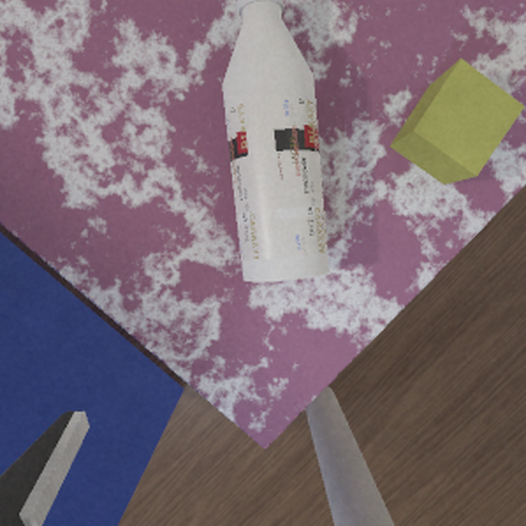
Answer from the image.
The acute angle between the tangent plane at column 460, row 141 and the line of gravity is 90 degrees.
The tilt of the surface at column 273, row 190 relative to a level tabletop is 8 degrees.
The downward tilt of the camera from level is 86 degrees.
